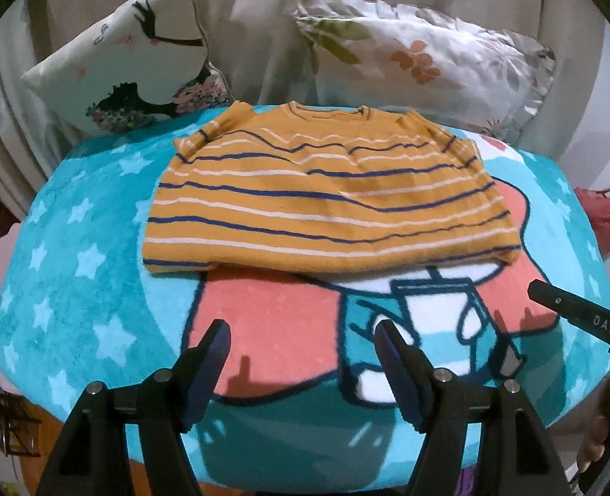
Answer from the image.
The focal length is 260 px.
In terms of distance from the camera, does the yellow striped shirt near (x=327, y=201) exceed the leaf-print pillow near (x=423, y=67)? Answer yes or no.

No.

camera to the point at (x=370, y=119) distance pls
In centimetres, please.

About 34.5 cm from the camera.

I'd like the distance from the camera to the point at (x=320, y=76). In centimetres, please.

It's 35.6 cm away.

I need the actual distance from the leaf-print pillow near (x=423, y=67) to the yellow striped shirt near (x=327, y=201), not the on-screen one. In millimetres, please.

About 293 mm, straight-line.

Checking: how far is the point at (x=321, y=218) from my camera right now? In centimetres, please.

Somewhere near 23.0 cm.

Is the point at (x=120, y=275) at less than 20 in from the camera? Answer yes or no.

Yes.

